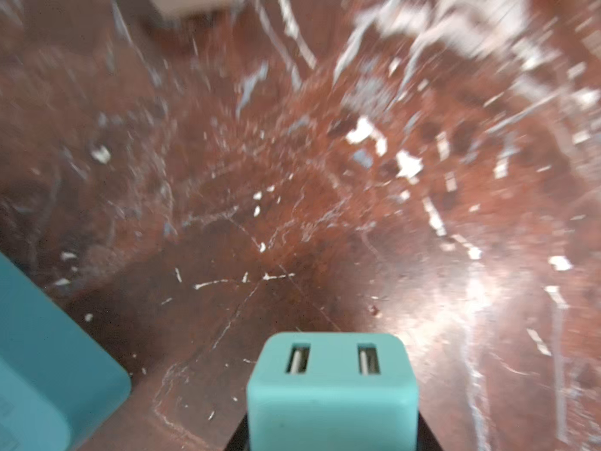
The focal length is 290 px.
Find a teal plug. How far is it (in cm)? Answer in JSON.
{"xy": [333, 386], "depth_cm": 6.6}
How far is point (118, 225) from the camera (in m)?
0.123
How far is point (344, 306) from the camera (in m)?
0.131
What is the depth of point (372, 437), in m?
0.066
